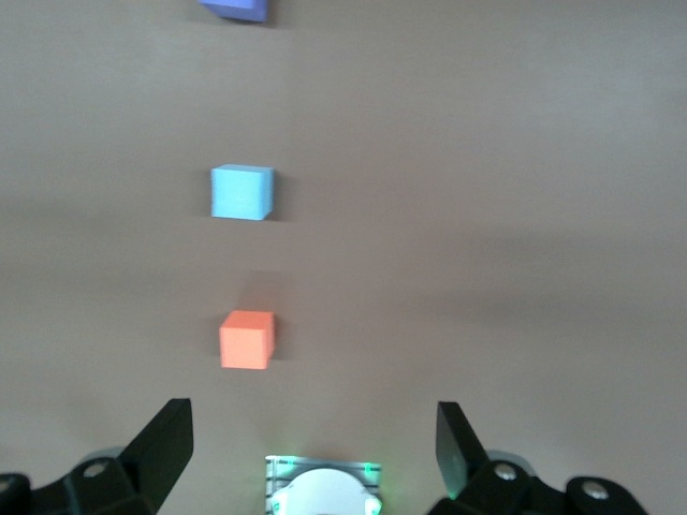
**Question:** Determine if the end effector, advanced 0.17m along its pointing direction, would still be short of the blue block seen at (242, 188). Answer yes or no.
**Answer:** Yes.

**Question:** Relative to the hand, does the orange block seen at (247, 332) fall on the left or right?
**Answer:** Left.

**Question:** What translation, sideways and vertical only, points the jaws at the blue block seen at (242, 188)? In metres, please. No need to be exact.
**Answer:** Left by 0.11m and up by 0.11m.

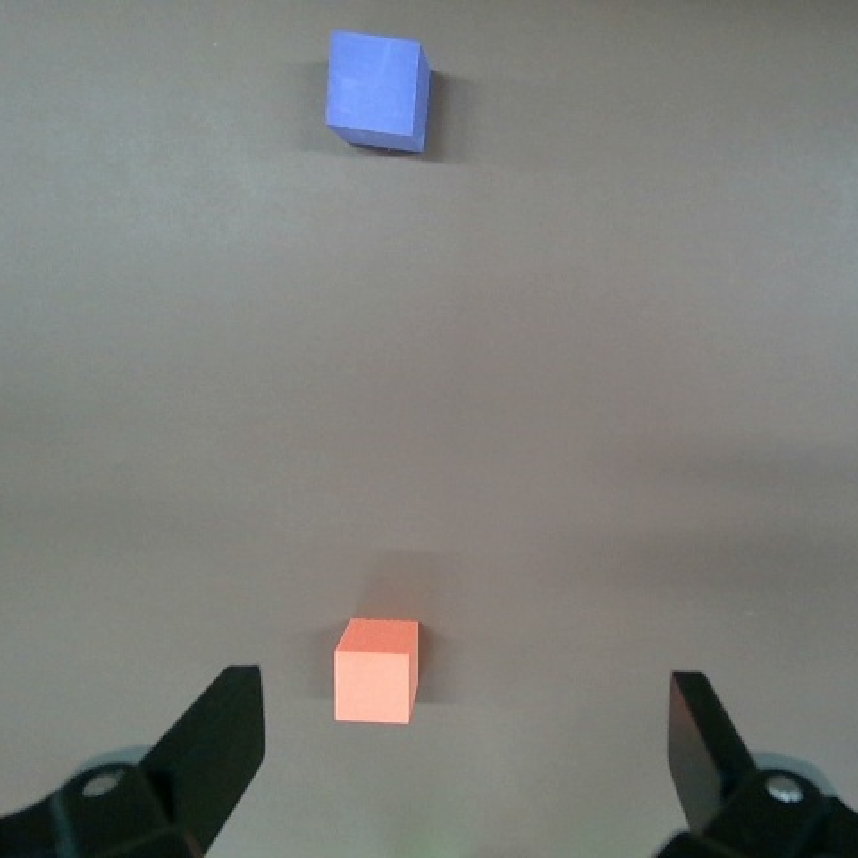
**Question:** Determine if the end effector, advanced 0.5m along its pointing direction, would still be short of the blue block seen at (379, 72). Answer yes or no.
**Answer:** No.

**Question:** Relative to the hand, does the blue block seen at (379, 72) fall on the left or right?
**Answer:** Left.

